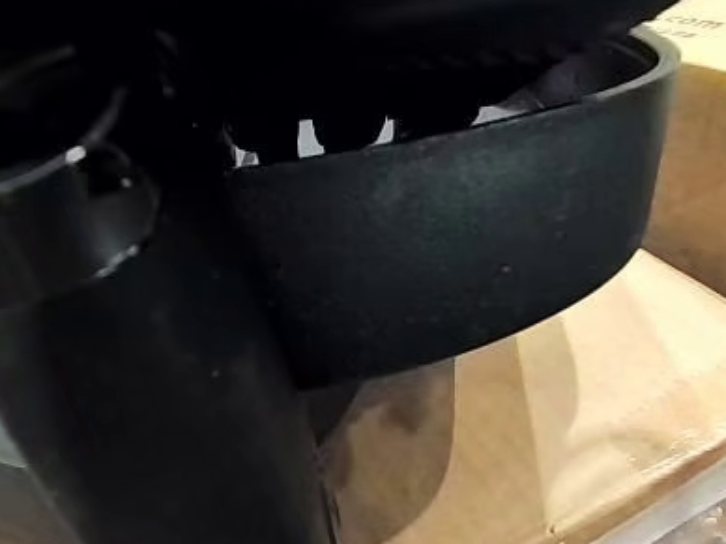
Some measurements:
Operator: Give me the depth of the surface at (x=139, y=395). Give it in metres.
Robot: 0.054 m
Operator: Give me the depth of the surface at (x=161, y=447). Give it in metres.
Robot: 0.057 m
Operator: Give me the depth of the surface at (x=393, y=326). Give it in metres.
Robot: 0.072 m
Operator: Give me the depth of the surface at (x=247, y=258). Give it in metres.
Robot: 0.063 m
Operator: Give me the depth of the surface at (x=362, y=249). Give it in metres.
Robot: 0.068 m
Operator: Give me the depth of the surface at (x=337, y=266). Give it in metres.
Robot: 0.068 m
